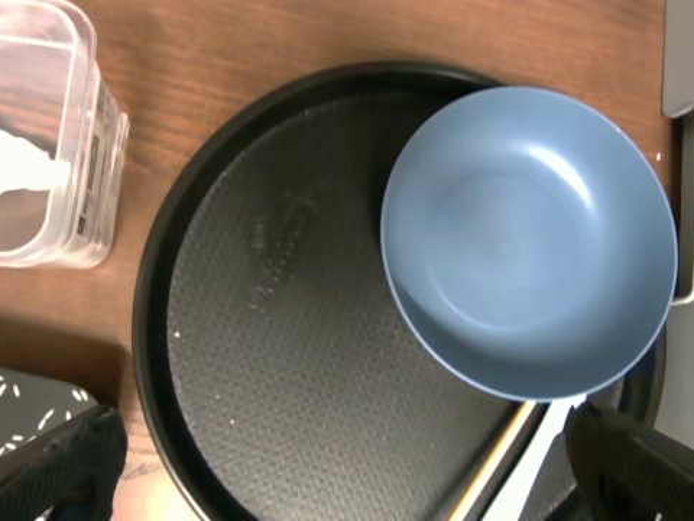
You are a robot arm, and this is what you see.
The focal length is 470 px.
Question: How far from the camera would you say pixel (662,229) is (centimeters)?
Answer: The depth of pixel (662,229) is 31.3 cm.

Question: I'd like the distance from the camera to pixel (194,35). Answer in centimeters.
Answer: The camera sees pixel (194,35) at a depth of 33.6 cm.

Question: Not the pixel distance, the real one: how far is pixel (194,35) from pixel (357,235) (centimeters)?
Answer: In the real scene, pixel (194,35) and pixel (357,235) are separated by 18.6 cm, point to point.

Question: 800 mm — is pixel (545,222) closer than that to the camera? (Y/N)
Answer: Y

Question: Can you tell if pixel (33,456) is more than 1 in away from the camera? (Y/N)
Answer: Y

